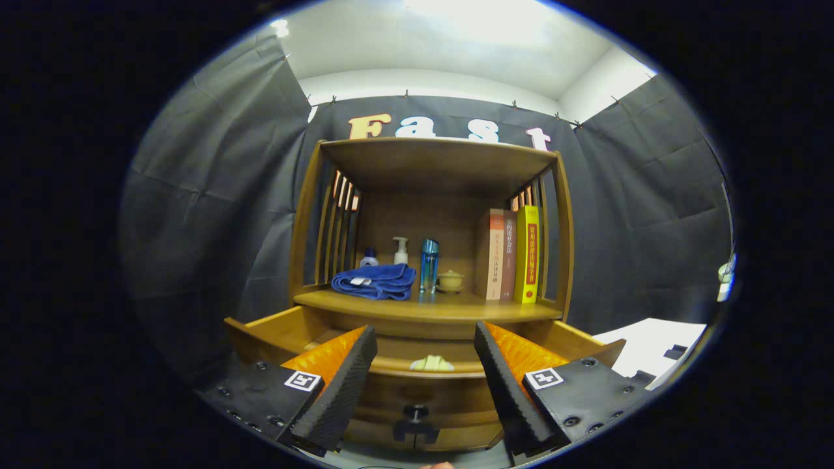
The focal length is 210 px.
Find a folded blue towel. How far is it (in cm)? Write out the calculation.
Pixel: (374, 281)
Opposite edges: (331, 282), (413, 282)
Size in the image = 413 - 331 = 82 px
Actual size ≈ 21.4 cm
Distance = focal length * actual size / size in the image = 210 * 21.4 / 82 = 54.8 cm
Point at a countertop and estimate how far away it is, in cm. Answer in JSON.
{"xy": [456, 307], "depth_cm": 46.8}
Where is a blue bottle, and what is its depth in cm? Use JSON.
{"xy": [429, 265], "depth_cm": 73.2}
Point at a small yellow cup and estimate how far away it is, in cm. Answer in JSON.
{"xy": [450, 280], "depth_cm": 68.4}
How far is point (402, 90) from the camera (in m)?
1.464
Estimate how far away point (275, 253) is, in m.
1.000
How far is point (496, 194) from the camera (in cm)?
75.6
